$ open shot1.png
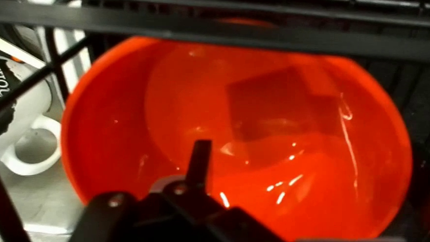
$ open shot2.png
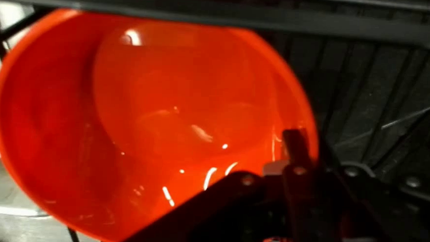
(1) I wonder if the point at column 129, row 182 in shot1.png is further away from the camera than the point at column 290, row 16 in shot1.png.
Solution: yes
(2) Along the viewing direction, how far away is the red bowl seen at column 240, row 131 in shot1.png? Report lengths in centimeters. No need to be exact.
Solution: 19
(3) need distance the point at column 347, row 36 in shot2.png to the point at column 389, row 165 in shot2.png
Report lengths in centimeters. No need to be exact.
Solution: 18
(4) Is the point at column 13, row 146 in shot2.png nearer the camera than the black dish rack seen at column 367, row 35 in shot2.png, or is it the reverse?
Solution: black dish rack seen at column 367, row 35 in shot2.png
